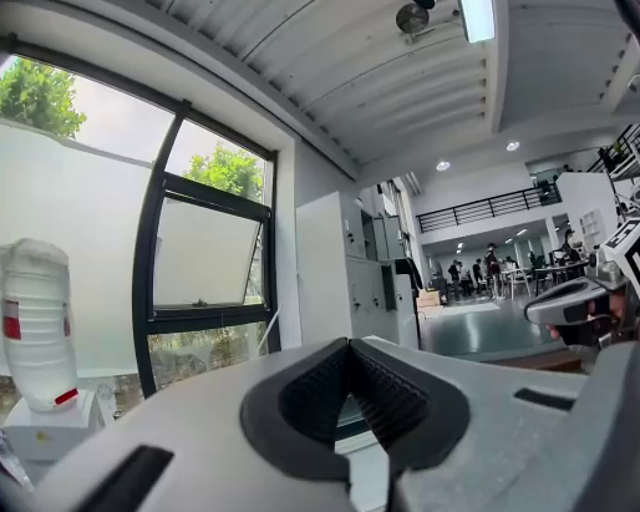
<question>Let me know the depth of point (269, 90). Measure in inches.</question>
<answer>About 48.8 inches.</answer>
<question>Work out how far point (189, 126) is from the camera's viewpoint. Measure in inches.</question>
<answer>About 45.4 inches from the camera.</answer>
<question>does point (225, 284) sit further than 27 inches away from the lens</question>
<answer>Yes.</answer>
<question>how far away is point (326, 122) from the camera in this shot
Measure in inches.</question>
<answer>That's 68.7 inches.</answer>
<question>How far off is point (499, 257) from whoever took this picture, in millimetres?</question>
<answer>Around 3814 millimetres.</answer>
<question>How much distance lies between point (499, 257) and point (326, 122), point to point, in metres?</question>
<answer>I get 5.503 metres.</answer>
